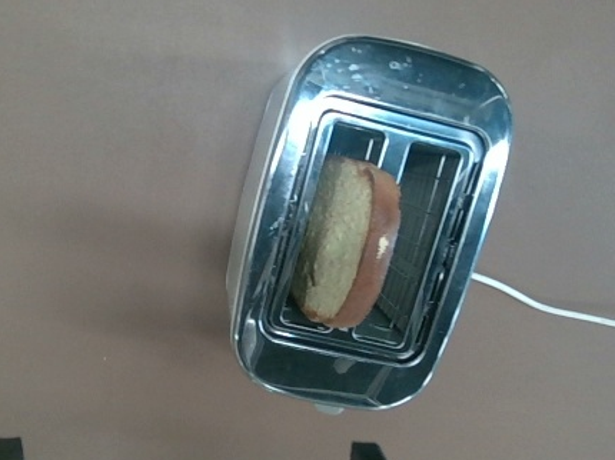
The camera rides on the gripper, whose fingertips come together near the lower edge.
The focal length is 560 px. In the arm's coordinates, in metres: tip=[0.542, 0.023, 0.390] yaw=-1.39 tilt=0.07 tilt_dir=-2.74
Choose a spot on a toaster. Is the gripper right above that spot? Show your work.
Toaster: pixel (345, 363)
Going straight down, the gripper lands at: (208, 242)
Error right in the image ≈ 0.096 m
Error up in the image ≈ -0.058 m
Image right, in the arm's axes = (cos(yaw), sin(yaw)) = (cos(-1.39), sin(-1.39)) = (0.180, -0.984)
Image up, in the arm's axes = (-sin(yaw), cos(yaw)) = (0.984, 0.180)
Move = error right × image right + error up × image up = 0.096 × (0.180, -0.984) + (-0.058) × (0.984, 0.180) = (-0.040, -0.105) m
Target = tip + move = (0.542, 0.023) + (-0.040, -0.105) = (0.502, -0.082) m
Distance to move = √((-0.040)² + (-0.105)²) = 0.112 m
Lined up (within 0.02 m)? 0.112 ≥ 0.02, so no
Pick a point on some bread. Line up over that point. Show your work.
Bread: pixel (343, 240)
Going straight down, the gripper lands at: (208, 242)
Error right in the image ≈ 0.086 m
Error up in the image ≈ 0.033 m
Image right, in the arm's axes = (cos(yaw), sin(yaw)) = (cos(-1.39), sin(-1.39)) = (0.180, -0.984)
Image up, in the arm's axes = (-sin(yaw), cos(yaw)) = (0.984, 0.180)
Move = error right × image right + error up × image up = 0.086 × (0.180, -0.984) + 0.033 × (0.984, 0.180) = (0.048, -0.079) m
Target = tip + move = (0.542, 0.023) + (0.048, -0.079) = (0.590, -0.056) m
Distance to move = √(0.048² + (-0.079)²) = 0.092 m
Lined up already (within 0.02 m)? 0.092 ≥ 0.02, so no
